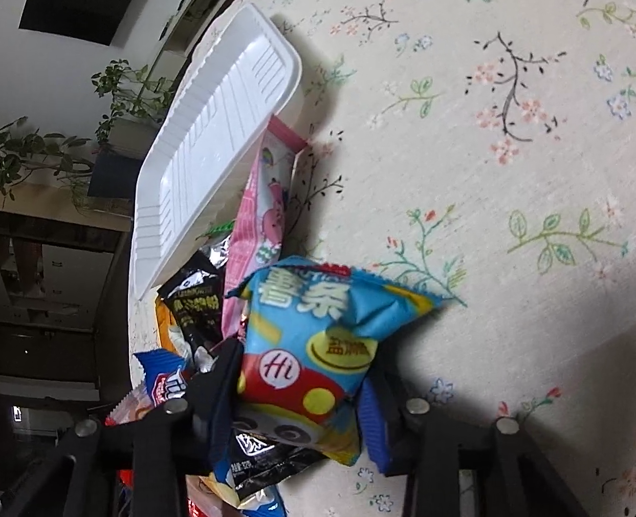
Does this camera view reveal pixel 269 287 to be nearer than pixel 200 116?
Yes

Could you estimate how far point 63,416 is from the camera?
245.3 cm

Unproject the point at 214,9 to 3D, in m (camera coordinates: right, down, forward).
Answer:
(-0.560, -1.449, 1.312)

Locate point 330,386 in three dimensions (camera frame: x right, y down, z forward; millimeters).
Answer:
(4, 36, 84)

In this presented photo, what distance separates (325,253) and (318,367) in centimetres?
5.5

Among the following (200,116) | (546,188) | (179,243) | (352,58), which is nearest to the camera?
(546,188)

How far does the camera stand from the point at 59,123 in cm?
154.3

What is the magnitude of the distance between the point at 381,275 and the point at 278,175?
0.214 feet

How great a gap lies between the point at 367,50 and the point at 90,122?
2.43 meters

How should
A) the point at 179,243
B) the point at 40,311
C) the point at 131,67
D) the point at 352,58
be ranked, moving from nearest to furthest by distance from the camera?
1. the point at 352,58
2. the point at 179,243
3. the point at 131,67
4. the point at 40,311

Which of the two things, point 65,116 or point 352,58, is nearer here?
point 352,58

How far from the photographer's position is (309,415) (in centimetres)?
8.4

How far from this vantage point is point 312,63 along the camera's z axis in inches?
6.20

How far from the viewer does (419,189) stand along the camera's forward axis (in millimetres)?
101

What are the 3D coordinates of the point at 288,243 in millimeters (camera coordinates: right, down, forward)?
(-14, -7, 149)

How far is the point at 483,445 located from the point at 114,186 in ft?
8.29

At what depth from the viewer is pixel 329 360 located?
0.277ft

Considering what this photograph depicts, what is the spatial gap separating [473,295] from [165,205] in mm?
321

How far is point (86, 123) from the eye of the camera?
1661 mm

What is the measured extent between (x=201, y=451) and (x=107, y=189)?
2.51 meters

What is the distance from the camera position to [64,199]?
6.744ft

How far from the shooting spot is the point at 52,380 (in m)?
2.94
